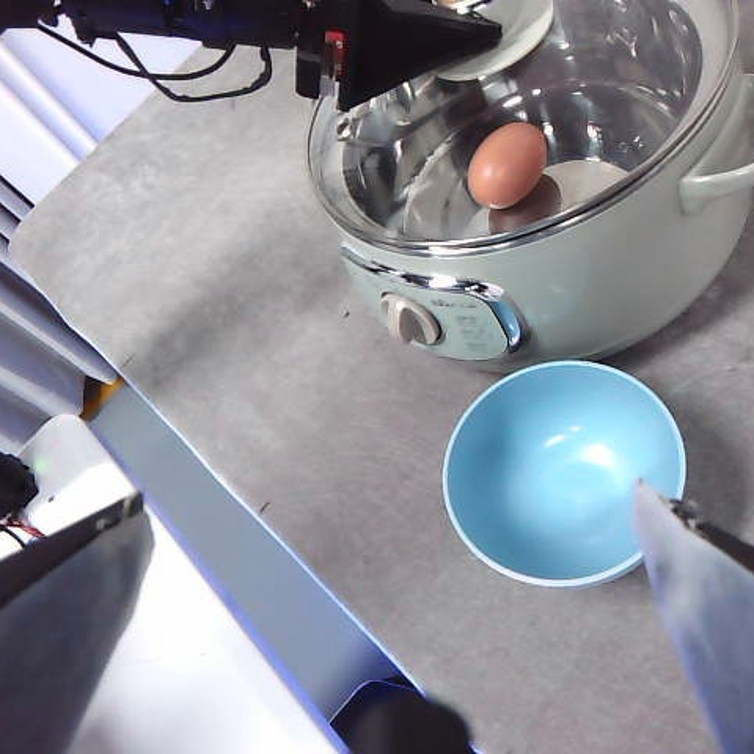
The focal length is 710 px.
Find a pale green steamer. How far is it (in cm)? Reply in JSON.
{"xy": [602, 299], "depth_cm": 36.1}
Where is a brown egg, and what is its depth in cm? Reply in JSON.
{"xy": [509, 164], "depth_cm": 43.0}
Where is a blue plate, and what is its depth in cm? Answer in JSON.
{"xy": [563, 472], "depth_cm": 39.8}
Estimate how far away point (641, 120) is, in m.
0.43
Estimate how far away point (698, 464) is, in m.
0.38
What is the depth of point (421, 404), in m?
0.47
